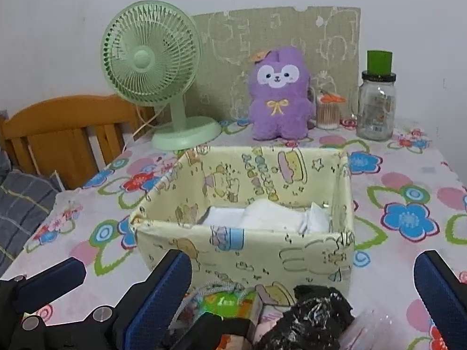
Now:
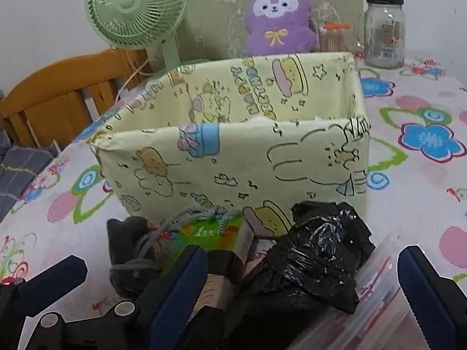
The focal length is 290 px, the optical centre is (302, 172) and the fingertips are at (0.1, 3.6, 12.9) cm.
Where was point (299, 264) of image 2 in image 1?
[300, 332]
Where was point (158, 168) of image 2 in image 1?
[190, 252]
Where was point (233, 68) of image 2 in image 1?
[243, 155]
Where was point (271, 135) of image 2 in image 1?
[283, 242]
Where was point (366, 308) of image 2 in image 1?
out of view
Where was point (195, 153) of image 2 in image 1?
[222, 247]
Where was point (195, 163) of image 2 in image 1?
[221, 253]
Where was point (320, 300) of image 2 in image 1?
out of view
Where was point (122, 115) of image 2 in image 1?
[151, 196]
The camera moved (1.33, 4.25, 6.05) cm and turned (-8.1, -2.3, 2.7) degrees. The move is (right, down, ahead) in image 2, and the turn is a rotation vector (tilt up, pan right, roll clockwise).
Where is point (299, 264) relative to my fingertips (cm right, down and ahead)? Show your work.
In image 1: (300, 332)
Lens distortion: significant, but it mostly cancels in the depth
Without the rotation = (300, 332) rotated by (8.1, 2.3, -2.7) degrees = (318, 282)
Disparity in x = 318 - 299 = 19 px
Pixels from centre = 318 - 302 = 16 px
Depth = (focal length * move right - pixels from centre * move ahead) / disparity = (290 * 1.33 - 16 * 6.05) / 19 = (385.7 - 96.8) / 19 = 288.9 / 19 = 15.2 cm
Right of the camera ≈ -0.1 cm
Down from the camera ≈ 5.0 cm
Offset = (right, down, depth) - fingertips = (-0.1, 5.0, 15.2) - (0.1, 3.6, 12.9) = (-0.2, 1.4, 2.3) cm
Between the fingers? no
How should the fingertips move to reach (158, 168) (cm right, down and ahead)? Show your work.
In image 1: (190, 252)
Lens distortion: significant, but it mostly cancels in the depth
Without the rotation = (190, 252) rotated by (8.1, 2.3, -2.7) degrees = (209, 213)
Disparity in x = 209 - 158 = 51 px
Pixels from centre = 209 - 302 = -93 px
Depth = (focal length * move right - pixels from centre * move ahead) / disparity = (290 * 1.33 - (-93) * 6.05) / 51 = (385.7 - (-562.65)) / 51 = 948.35 / 51 = 18.6 cm
Right of the camera ≈ -10.1 cm
Down from the camera ≈ -0.3 cm
Offset = (right, down, depth) - fingertips = (-10.1, -0.3, 18.6) - (0.1, 3.6, 12.9) = (-10.2, -3.9, 5.7) cm
Between the fingers? no
